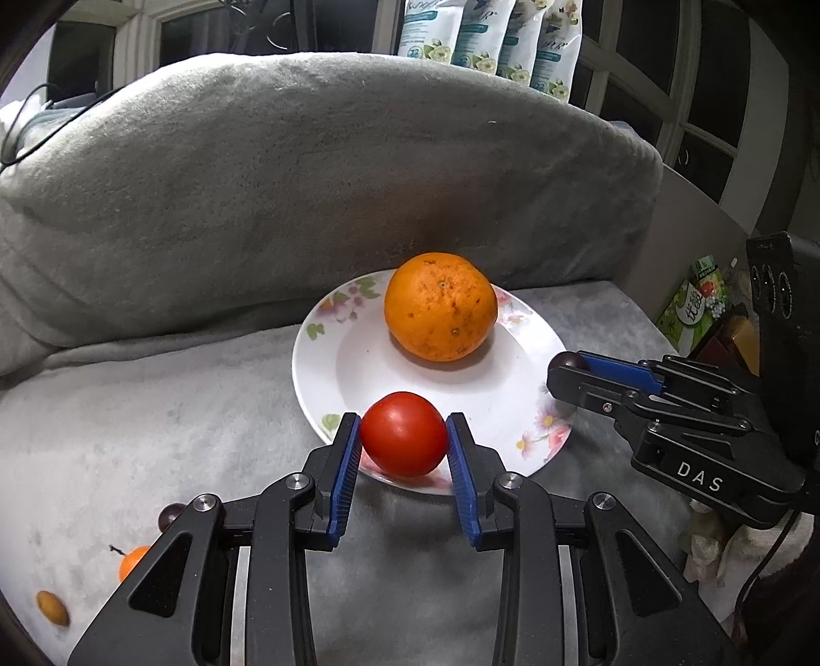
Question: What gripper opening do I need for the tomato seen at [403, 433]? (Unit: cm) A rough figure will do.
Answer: Around 3 centimeters, I'd say.

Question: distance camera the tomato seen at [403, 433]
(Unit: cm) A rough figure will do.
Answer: The depth is 11 centimeters.

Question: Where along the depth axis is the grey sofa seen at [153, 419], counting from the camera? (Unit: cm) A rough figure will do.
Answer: It's roughly 16 centimeters from the lens.

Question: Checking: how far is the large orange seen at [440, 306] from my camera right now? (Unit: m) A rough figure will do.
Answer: Depth: 0.18 meters.

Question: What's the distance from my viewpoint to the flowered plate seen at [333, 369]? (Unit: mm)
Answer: It's about 187 millimeters away.

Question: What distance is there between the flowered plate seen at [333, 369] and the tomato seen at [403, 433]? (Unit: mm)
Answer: They're about 93 millimeters apart.

